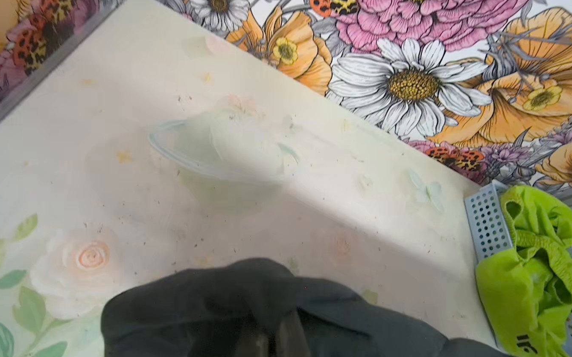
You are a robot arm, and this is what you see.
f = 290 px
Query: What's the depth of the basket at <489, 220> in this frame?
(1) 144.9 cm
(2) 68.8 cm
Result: (2) 68.8 cm
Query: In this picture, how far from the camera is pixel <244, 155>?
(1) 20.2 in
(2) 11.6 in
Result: (1) 20.2 in
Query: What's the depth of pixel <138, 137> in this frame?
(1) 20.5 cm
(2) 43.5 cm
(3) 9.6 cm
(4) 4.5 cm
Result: (2) 43.5 cm
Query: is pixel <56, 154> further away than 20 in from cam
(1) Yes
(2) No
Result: (2) No
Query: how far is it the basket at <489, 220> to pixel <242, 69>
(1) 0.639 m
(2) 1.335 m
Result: (1) 0.639 m
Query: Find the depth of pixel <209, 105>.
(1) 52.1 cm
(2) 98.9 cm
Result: (1) 52.1 cm
